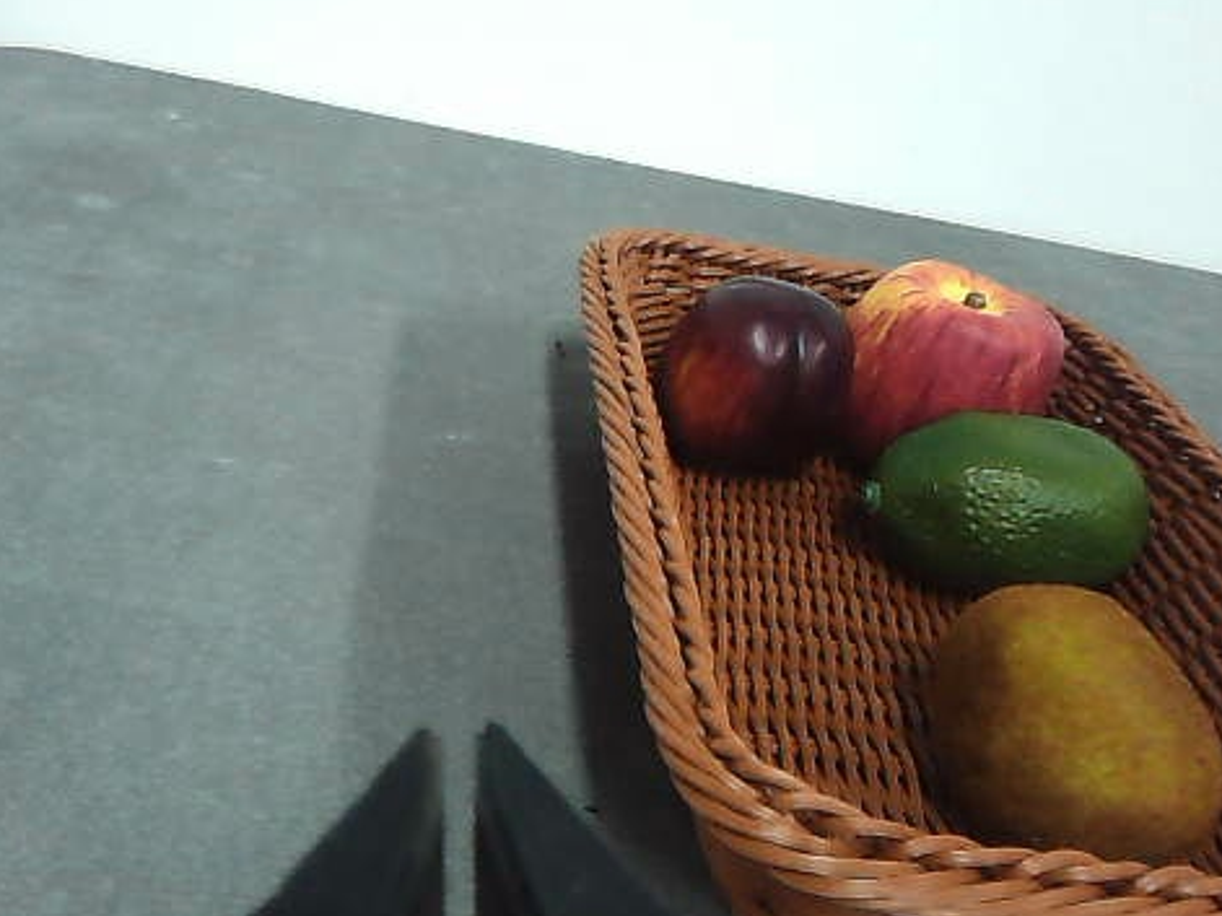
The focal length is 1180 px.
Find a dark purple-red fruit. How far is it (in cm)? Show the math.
Location: (758, 367)
Edges: (756, 278), (756, 468)
Span in the image = 468 - 278 = 190 px
Real span ≈ 6.2 cm
Distance from the camera = focal length × real span / span in the image = 1180 × 6.2 / 190 = 38.5 cm
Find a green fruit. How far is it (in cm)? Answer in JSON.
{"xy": [1005, 499], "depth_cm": 33.3}
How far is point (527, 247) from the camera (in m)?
0.560
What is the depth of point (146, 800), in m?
0.251
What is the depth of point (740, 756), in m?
0.209
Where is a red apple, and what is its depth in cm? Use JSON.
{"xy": [950, 356], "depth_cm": 37.1}
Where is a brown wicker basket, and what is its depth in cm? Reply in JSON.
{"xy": [828, 855], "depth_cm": 19.9}
